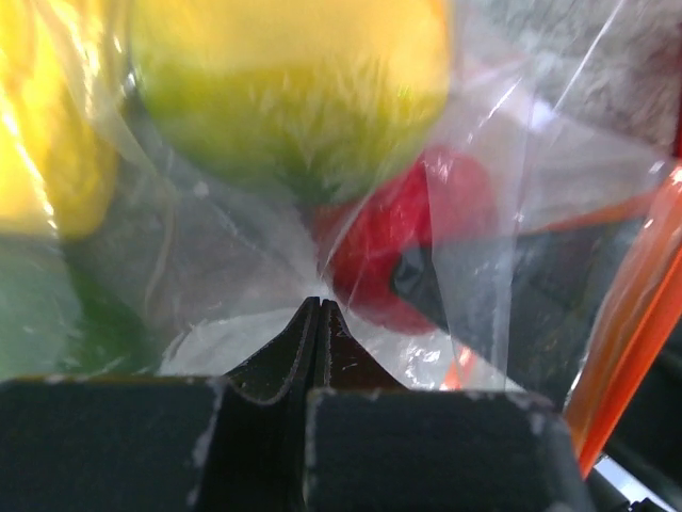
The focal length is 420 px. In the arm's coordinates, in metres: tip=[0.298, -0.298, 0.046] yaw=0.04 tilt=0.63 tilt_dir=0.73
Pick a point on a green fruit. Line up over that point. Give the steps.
Green fruit: at (62, 325)
Where the gripper would land: (297, 279)
Offset right in the image: about -0.081 m
Offset up in the image: about 0.002 m
Image right, in the arm's axes = (cos(yaw), sin(yaw)) = (cos(0.04), sin(0.04)) = (0.999, 0.040)
Image up, in the arm's axes = (-sin(yaw), cos(yaw)) = (-0.040, 0.999)
Move = offset right * image right + offset up * image up = -0.081 * (0.999, 0.040) + 0.002 * (-0.040, 0.999) = (-0.081, -0.001) m
Target = tip + move = (0.298, -0.298) + (-0.081, -0.001) = (0.217, -0.299) m
Length of the move = sqrt((-0.081)^2 + (-0.001)^2) = 0.081 m
Lined up already (within 0.02 m)? 0.081 >= 0.02, so no
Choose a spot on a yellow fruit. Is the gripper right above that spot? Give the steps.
Yellow fruit: at (58, 168)
Where the gripper would land: (297, 279)
Offset right in the image: about -0.068 m
Offset up in the image: about 0.054 m
Image right, in the arm's axes = (cos(yaw), sin(yaw)) = (cos(0.04), sin(0.04)) = (0.999, 0.040)
Image up, in the arm's axes = (-sin(yaw), cos(yaw)) = (-0.040, 0.999)
Move = offset right * image right + offset up * image up = -0.068 * (0.999, 0.040) + 0.054 * (-0.040, 0.999) = (-0.070, 0.051) m
Target = tip + move = (0.298, -0.298) + (-0.070, 0.051) = (0.228, -0.247) m
Length of the move = sqrt((-0.070)^2 + 0.051^2) = 0.087 m
Lined up (within 0.02 m)? 0.087 >= 0.02, so no
